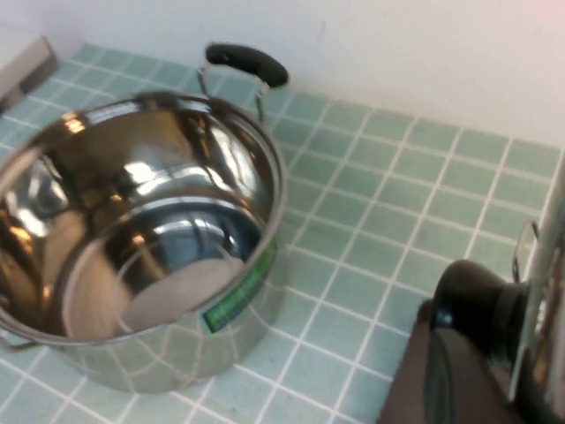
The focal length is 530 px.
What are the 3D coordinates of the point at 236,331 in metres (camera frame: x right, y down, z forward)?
(-0.032, 0.077, 0.380)

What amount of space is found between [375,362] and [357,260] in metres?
0.094

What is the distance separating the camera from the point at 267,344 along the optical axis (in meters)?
0.432

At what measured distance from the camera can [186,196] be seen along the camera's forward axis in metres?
0.504

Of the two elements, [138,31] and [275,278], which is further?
[138,31]

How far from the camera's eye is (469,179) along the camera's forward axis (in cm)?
50.8

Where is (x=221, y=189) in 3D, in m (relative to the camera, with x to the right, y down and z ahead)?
(-0.055, -0.032, 0.493)

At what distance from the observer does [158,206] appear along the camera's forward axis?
505mm

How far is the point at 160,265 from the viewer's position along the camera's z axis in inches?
19.22

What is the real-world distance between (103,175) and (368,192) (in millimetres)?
245

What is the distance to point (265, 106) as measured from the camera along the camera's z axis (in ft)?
1.977

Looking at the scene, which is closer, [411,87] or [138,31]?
[411,87]

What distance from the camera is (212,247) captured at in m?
0.492

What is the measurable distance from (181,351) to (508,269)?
10.81 inches

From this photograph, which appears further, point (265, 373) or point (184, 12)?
point (184, 12)

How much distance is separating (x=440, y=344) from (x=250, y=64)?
349 millimetres

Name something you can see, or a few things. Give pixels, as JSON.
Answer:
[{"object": "knob", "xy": [477, 305]}]

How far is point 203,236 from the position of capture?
0.498m
